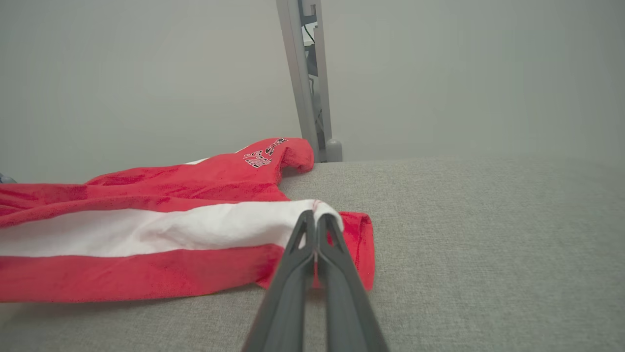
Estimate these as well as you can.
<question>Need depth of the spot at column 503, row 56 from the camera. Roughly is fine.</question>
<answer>approx. 17in</answer>
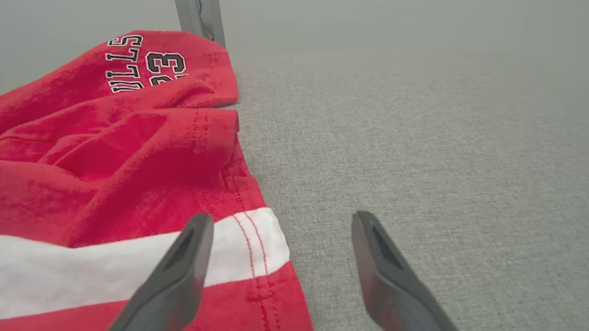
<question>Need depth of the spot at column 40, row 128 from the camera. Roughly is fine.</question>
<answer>approx. 8in</answer>
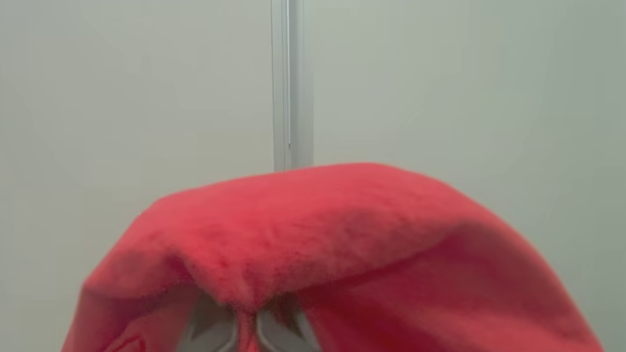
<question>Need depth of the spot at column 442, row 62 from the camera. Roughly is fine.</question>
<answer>approx. 35in</answer>
